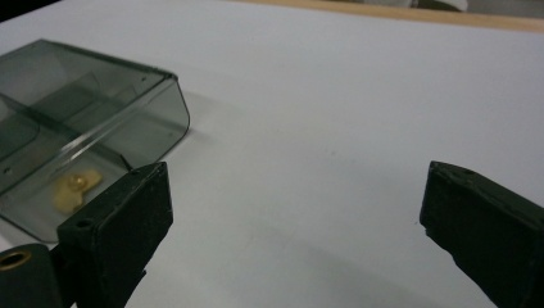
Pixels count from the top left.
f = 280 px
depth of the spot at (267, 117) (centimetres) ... 22.6
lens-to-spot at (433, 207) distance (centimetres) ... 8.4
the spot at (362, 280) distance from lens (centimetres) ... 13.2
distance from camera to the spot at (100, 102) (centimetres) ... 26.4
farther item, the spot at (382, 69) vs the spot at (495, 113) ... spot at (382, 69)
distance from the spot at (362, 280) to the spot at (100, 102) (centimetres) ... 26.8
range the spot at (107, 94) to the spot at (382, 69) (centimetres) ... 26.3
